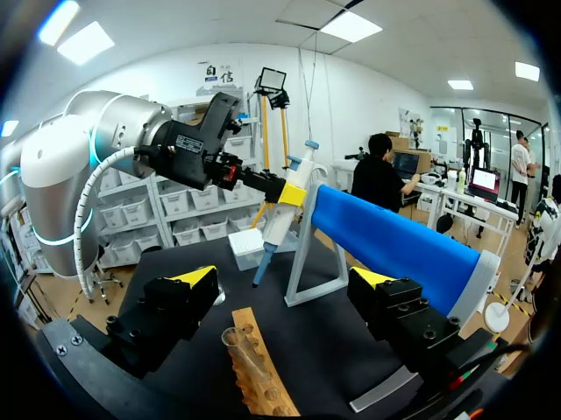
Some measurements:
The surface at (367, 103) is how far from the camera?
2.77m.

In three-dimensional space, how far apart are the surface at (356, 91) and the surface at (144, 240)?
3.79m.

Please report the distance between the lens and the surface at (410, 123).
3.36m.

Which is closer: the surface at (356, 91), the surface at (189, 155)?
The surface at (189, 155).

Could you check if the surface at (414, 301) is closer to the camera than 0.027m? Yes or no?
No.

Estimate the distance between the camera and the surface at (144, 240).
1.55m.

